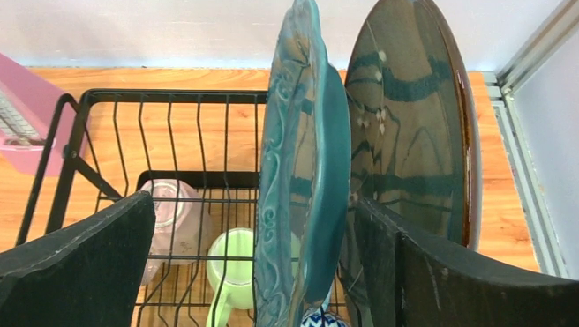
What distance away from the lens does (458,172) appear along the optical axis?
130 mm

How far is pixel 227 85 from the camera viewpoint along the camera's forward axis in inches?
24.02

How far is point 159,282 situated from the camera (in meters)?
0.474

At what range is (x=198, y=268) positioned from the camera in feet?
1.507

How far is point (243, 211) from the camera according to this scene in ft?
1.715

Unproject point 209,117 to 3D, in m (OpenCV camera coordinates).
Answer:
(-0.125, -0.072, 0.583)

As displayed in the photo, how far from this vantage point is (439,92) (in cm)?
14.2

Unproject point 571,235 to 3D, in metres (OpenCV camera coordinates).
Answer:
(0.396, 0.102, 0.554)

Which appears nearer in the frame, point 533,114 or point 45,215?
point 45,215

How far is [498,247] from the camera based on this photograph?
52.5cm

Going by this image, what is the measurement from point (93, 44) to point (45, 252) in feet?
1.945

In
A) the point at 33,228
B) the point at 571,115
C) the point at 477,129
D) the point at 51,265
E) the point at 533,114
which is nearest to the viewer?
the point at 51,265

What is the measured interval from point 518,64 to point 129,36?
0.624m

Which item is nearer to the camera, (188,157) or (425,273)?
(425,273)

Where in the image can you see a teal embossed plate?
(299, 167)

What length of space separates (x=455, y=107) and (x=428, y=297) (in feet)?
0.245

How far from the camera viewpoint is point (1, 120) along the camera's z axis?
17.16 inches

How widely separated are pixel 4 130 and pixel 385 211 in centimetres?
51.6

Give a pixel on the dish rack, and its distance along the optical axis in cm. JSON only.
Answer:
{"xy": [163, 95], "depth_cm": 30.2}
